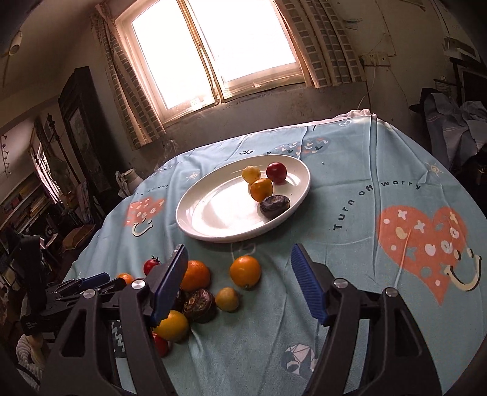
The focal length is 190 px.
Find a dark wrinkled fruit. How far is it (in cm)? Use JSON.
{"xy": [274, 205], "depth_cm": 26.7}
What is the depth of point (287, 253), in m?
0.22
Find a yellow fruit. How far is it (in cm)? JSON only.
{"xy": [173, 327], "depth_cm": 15.2}
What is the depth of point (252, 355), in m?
0.13
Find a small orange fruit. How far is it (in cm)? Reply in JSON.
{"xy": [246, 268], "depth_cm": 19.6}
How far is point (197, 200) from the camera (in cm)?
39.4
